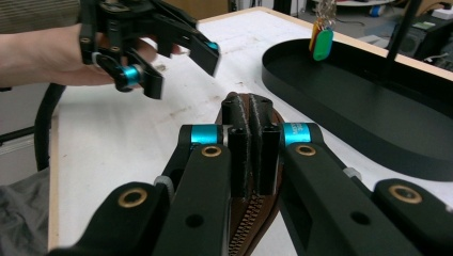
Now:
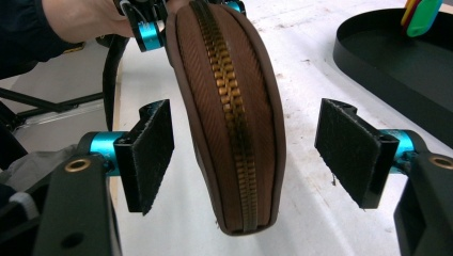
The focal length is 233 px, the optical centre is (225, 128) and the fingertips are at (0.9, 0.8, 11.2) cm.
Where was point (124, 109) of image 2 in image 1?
[63, 140]
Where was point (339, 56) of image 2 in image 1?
[265, 77]
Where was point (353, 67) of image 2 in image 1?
[277, 87]
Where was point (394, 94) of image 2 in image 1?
[308, 107]
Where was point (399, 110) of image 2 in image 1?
[314, 120]
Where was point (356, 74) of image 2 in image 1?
[279, 92]
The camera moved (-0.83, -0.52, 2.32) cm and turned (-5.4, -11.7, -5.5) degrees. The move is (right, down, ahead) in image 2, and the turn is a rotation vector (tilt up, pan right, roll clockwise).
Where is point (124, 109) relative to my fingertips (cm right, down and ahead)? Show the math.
Same point in image 1: (63, 140)
Lens distortion: small
Without the rotation = (63, 140) rotated by (5.4, 11.7, 5.5) degrees = (126, 106)
Disparity in y = 106 − 109 = -3 px, too small to triangulate
Estimated depth ≈ 30.0 cm
Right of the camera = (x − centre x) × depth ÷ focal length = (124 − 225) × 30.0 ÷ 233 = -13.0 cm
Down from the camera = (y − centre y) × depth ÷ focal length = (109 − 128) × 30.0 ÷ 233 = -2.4 cm
Offset = (right, down, depth) − fingertips = (-13.0, -2.4, 30.0) − (0.9, 0.8, 11.2) = (-13.9, -3.2, 18.8) cm
Between the fingers? no
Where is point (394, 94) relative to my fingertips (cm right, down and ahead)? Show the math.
Same point in image 1: (308, 107)
Lens distortion: small
Without the rotation = (308, 107) rotated by (5.4, 11.7, 5.5) degrees = (371, 93)
Disparity in x = 371 − 394 = -23 px
Pixels from centre = 371 − 225 = 146 px
Depth = (focal length × move right − pixels from centre × move ahead) ÷ disparity = (233 × (-0.83) − 146 × 2.32) ÷ (-23) = (-193.39 − 338.72) ÷ (-23) = -532.11 ÷ (-23) = 23.1 cm
Right of the camera ≈ 17.0 cm
Down from the camera ≈ -3.4 cm
Offset = (right, down, depth) − fingertips = (17.0, -3.4, 23.1) − (0.9, 0.8, 11.2) = (16.1, -4.2, 11.9) cm
Between the fingers? no
